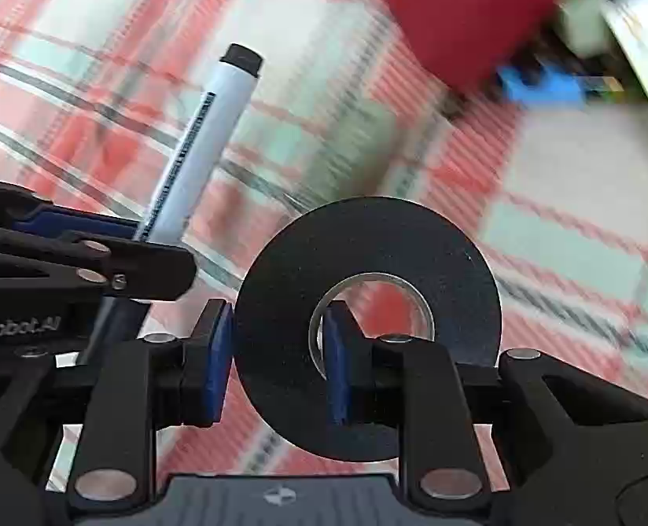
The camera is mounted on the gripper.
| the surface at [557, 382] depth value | 8.7 centimeters |
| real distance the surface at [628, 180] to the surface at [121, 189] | 27.4 centimeters |
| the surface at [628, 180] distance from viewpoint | 24.4 centimeters |
